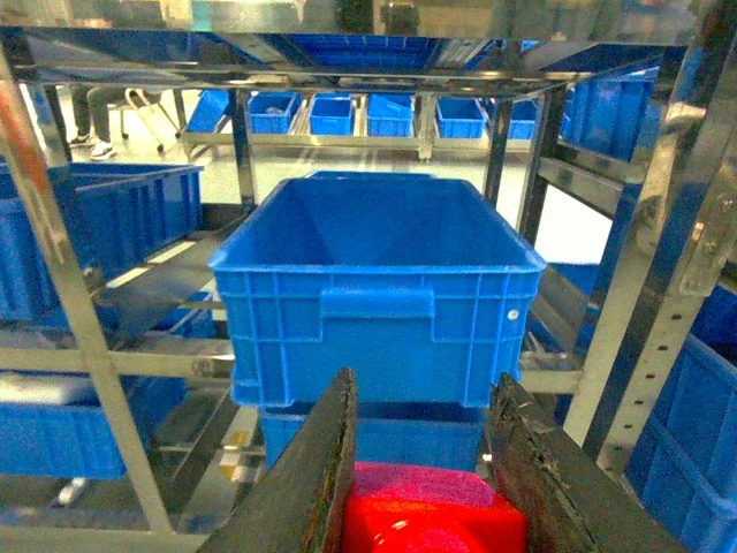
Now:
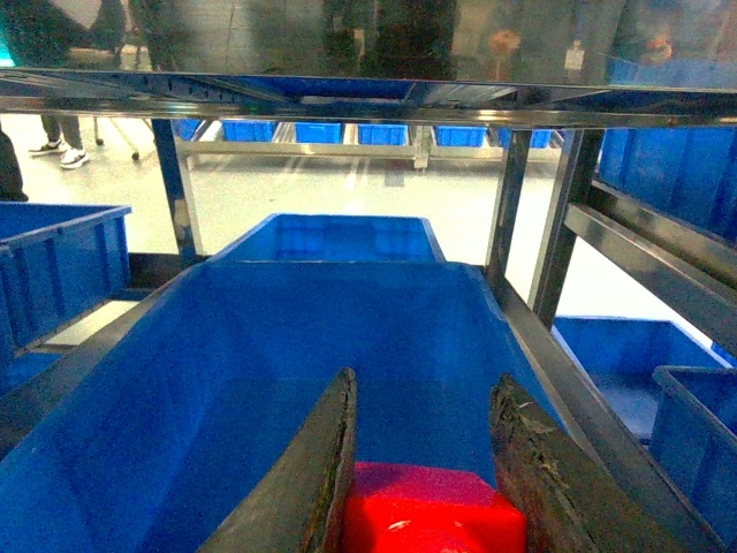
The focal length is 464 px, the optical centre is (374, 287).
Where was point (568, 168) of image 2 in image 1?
[544, 130]
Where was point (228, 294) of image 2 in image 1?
[302, 201]
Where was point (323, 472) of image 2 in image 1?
on the gripper
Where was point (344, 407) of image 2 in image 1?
on the gripper
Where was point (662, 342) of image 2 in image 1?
hidden
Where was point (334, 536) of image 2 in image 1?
on the gripper
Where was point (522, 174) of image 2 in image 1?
[509, 136]
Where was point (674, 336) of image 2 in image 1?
hidden
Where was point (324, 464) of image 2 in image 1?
on the gripper
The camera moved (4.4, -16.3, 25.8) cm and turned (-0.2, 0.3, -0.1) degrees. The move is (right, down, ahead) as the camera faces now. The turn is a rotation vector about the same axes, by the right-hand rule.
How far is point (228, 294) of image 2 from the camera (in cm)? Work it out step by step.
Same point in image 1: (302, 201)
Lens distortion: small
With the camera's turn undone = (302, 201) rotated by (0.2, -0.3, 0.1) degrees = (300, 199)
Shift in y = 199 - 294 = -95 px
Pixels from centre = 199 - 287 = -88 px
Depth = (focal length × move down - pixels from centre × move ahead) / shift = (464 × (-16.3) - (-88) × 25.8) / (-95) = (-7563.2 - (-2270.4)) / (-95) = -5292.8 / (-95) = 55.7 cm
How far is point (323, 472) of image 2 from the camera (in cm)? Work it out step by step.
Same point in image 1: it moves with the camera, so can't triangulate
Estimated depth ≈ 6.9 cm
